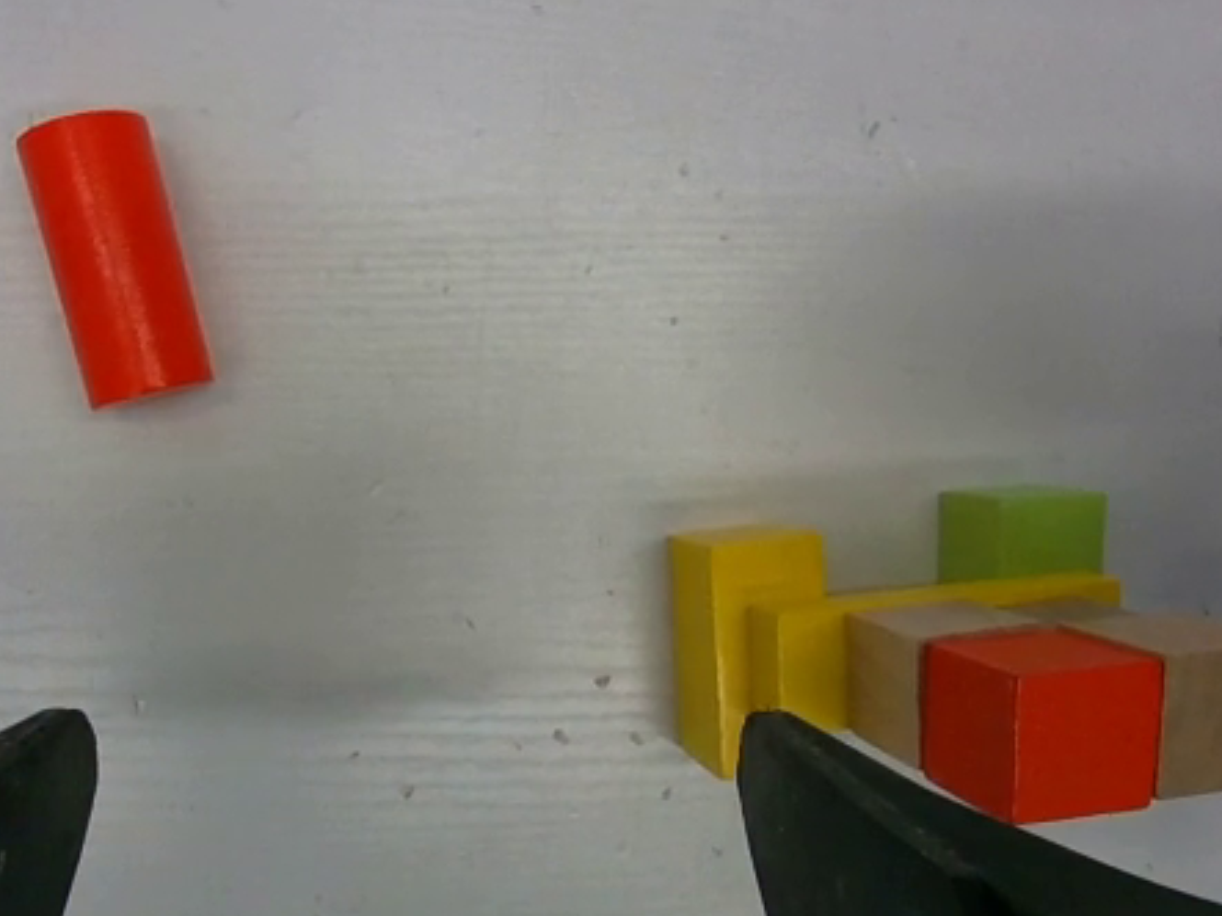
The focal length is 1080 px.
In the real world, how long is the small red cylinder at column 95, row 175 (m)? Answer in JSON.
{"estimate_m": 0.050}
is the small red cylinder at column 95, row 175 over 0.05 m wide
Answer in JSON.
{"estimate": false}
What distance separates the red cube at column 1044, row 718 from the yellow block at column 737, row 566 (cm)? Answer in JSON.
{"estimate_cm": 6.7}
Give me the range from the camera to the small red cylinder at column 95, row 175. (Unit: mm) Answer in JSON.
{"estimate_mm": 192}
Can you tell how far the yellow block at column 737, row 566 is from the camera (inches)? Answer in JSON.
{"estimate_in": 8.7}
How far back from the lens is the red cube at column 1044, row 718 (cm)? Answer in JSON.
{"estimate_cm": 17.1}
